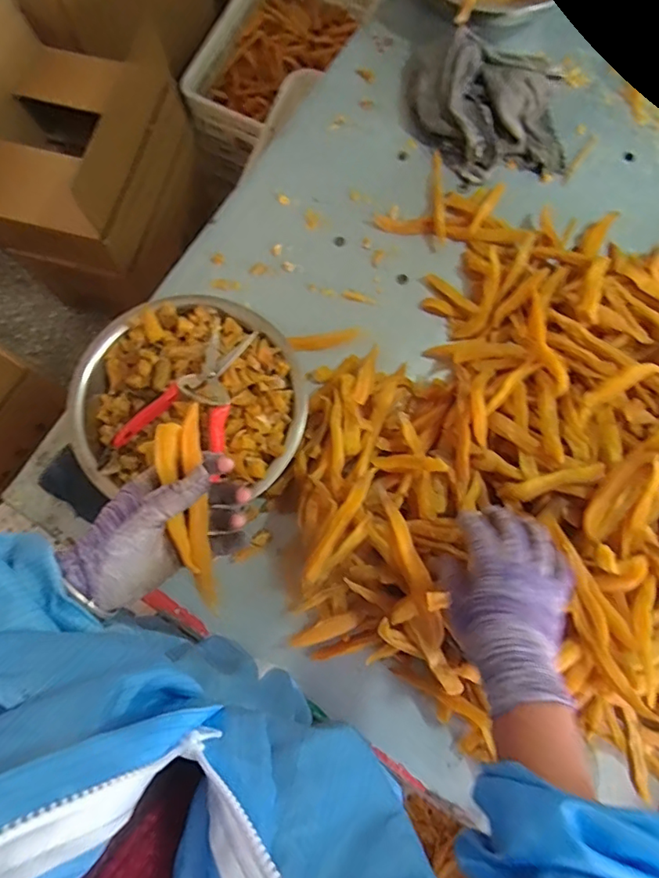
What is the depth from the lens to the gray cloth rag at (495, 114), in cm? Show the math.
Edges: (466, 24), (466, 186)
Actual span across the view: about 22.1 cm
Span in the image = 186 - 24 = 162 px
Focal length: about 540 px
Depth = focal length * actual span / span in the image = 540 * 22.1 / 162 = 73.7 cm
